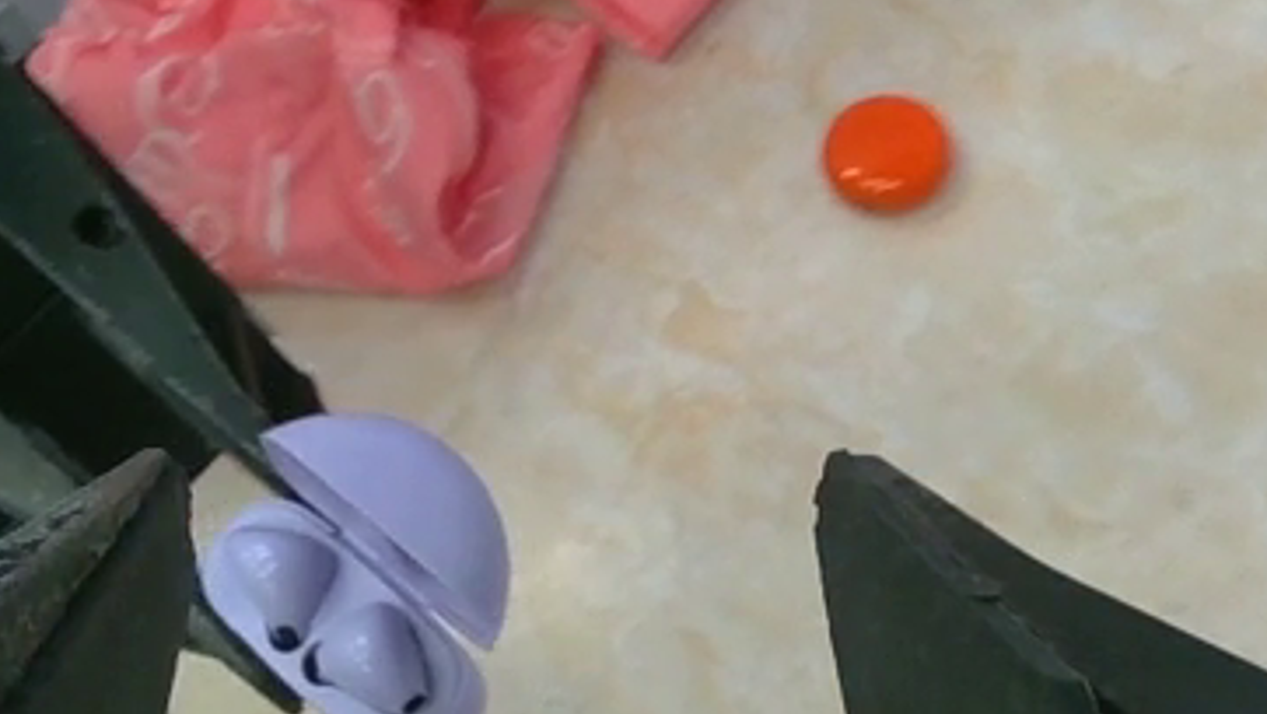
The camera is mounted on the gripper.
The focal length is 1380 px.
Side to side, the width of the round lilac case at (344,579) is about 42 mm.
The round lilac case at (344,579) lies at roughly 203 mm from the camera.
